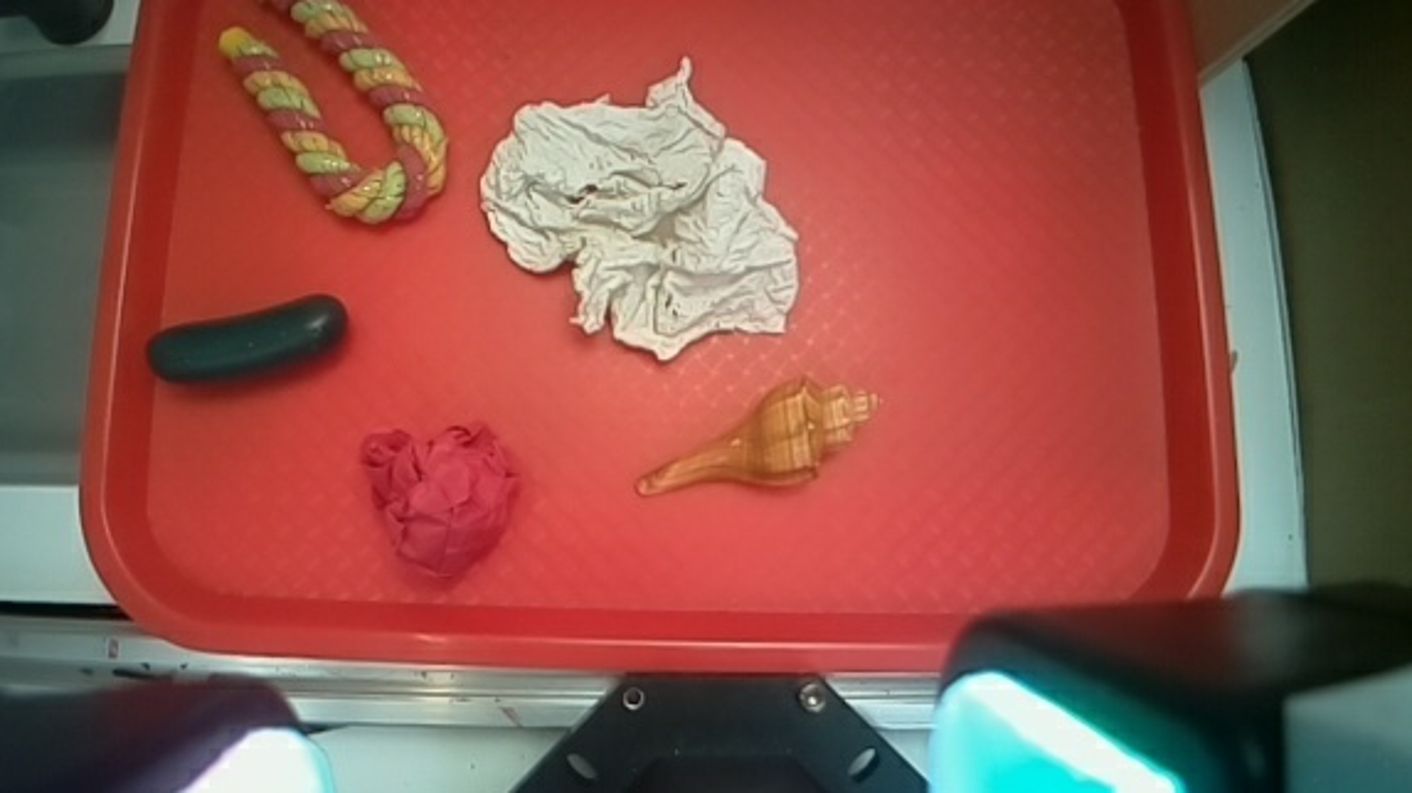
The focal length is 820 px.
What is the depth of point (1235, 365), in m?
0.28
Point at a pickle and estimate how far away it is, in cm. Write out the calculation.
Location: (247, 338)
Edge pixels: (150, 365), (345, 323)
Size in pixels = √((345 - 150)² + (365 - 323)²) = 199 px
Physical size ≈ 6.6 cm
Distance from the camera = focal length · physical size / size in pixels = 820 · 6.6 / 199 = 27.2 cm
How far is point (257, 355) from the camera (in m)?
0.26
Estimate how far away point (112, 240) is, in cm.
26.9
